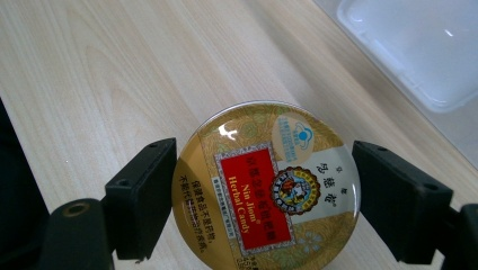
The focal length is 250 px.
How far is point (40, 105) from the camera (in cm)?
16.8
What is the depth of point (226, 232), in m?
0.075
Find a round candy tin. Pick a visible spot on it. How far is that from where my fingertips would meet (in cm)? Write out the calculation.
Where the fingertips would meet: pixel (257, 149), depth: about 11.2 cm
Round candy tin: pixel (266, 183), depth: about 7.5 cm
Forward = object depth - fingertip depth = 7.5 - 11.2 = -3.7 cm
Right of the fingertips: about 0.0 cm
Down from the fingertips: about 0.9 cm
Total distance = sqrt(forward^2 + right^2 + down^2) = sqrt((-3.7)^2 + 0.0^2 + 0.9^2) = 3.8 cm
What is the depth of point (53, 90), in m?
0.172
